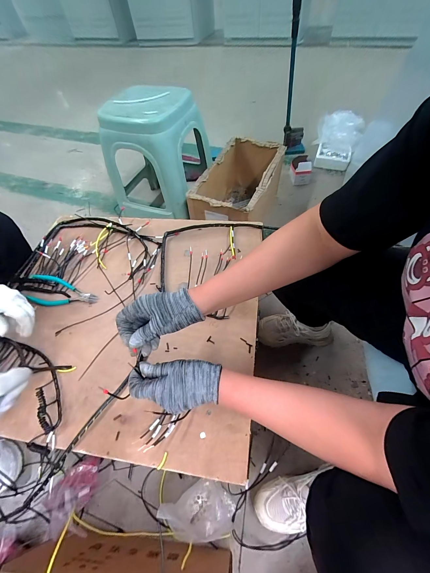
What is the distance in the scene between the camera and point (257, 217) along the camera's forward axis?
1149 millimetres

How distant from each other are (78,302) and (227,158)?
2.662 ft

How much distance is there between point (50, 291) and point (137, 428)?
16.22 inches

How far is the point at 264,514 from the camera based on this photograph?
55.5 cm

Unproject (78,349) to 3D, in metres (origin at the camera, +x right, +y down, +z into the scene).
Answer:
(-0.297, 0.138, 0.538)

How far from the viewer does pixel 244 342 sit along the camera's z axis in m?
0.515

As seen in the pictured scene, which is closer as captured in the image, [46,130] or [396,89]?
[396,89]

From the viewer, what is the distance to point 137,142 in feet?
2.659

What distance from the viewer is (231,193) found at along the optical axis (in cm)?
120.4

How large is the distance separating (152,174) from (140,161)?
226mm

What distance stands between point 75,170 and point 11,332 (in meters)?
1.386

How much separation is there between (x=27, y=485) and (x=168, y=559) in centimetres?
44.1

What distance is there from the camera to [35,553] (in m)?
0.454

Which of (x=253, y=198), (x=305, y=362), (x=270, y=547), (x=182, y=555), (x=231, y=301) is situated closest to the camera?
(x=231, y=301)

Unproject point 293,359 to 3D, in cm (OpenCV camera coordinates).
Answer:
(24.8, 23.1, 77.7)

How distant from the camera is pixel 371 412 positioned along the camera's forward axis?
0.293 metres

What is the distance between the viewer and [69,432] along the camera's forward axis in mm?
447

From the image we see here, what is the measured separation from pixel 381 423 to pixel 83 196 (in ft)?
4.937

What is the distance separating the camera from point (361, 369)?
0.741 meters

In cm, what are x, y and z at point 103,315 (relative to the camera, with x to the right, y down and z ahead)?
(-25.6, 6.7, 56.6)

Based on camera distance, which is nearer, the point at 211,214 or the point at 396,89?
the point at 211,214

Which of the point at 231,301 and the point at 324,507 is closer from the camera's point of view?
the point at 324,507

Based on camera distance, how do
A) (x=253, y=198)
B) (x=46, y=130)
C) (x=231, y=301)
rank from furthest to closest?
(x=46, y=130), (x=253, y=198), (x=231, y=301)
